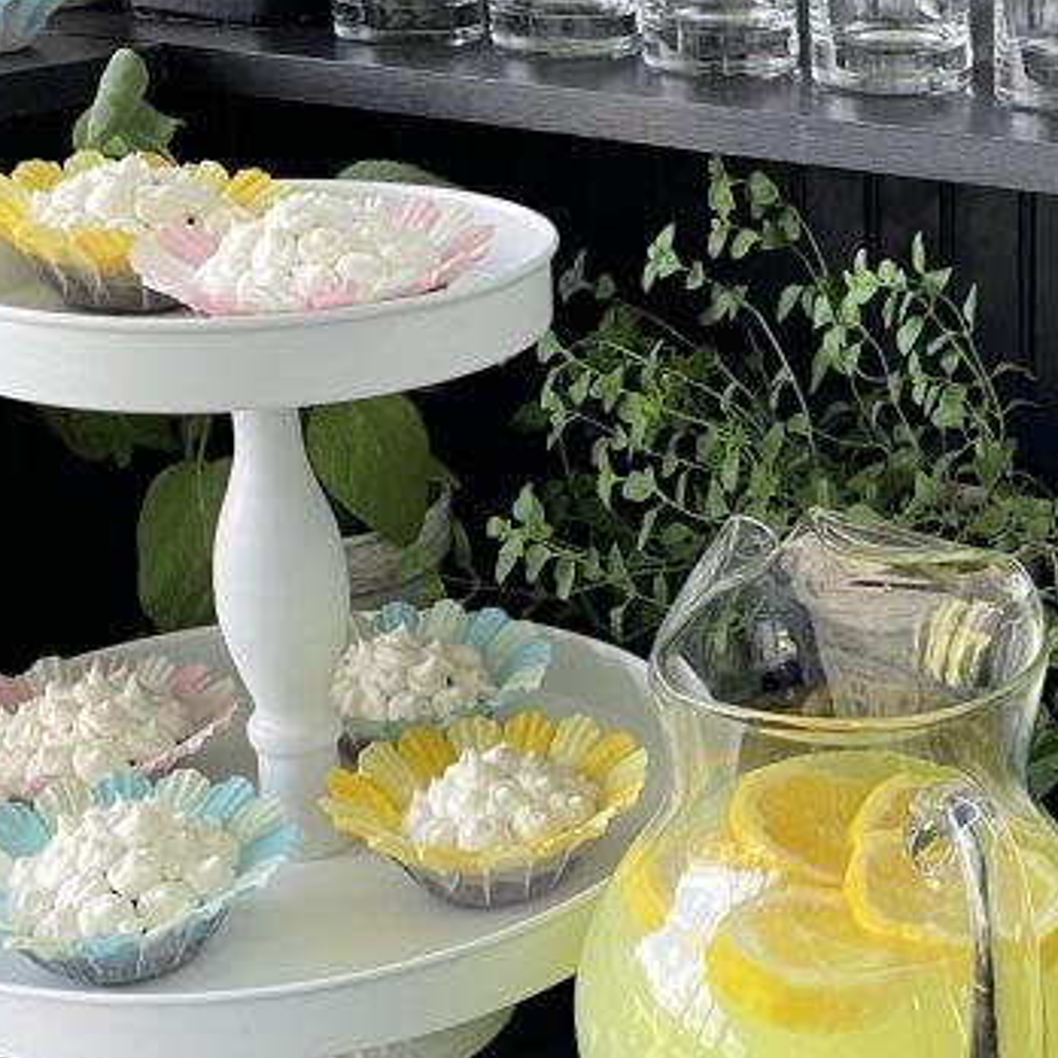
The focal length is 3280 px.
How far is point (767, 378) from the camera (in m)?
1.382
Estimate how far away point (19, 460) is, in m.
1.396
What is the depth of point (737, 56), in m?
1.224
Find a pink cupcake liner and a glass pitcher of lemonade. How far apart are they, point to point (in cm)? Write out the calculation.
Pink cupcake liner: pixel (199, 247), depth ≈ 104.5 cm
Glass pitcher of lemonade: pixel (849, 916), depth ≈ 95.9 cm
Difference in the image plane ≈ 29.2 cm
Depth difference = 104.5 − 95.9 = 8.6 cm
Distance = √(difference in the image plane² + depth difference²) = √(29.2² + 8.6²) = 30.4 cm
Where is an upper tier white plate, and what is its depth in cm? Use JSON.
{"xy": [226, 354], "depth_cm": 101.0}
